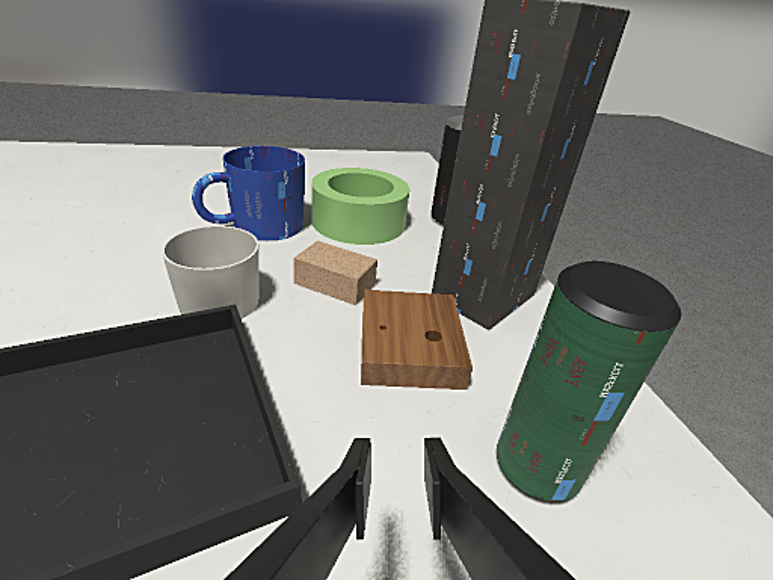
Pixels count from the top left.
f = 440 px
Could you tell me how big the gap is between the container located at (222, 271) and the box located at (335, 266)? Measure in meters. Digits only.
0.033
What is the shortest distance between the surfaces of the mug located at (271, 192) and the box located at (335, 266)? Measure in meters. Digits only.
0.063
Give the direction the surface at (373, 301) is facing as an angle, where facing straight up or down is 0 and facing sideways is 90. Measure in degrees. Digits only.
0
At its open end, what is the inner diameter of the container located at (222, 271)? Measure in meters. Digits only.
0.068
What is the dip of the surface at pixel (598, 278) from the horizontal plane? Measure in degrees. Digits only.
0
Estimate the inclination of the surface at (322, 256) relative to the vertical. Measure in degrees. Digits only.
90
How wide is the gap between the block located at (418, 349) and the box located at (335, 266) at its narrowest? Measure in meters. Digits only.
0.008
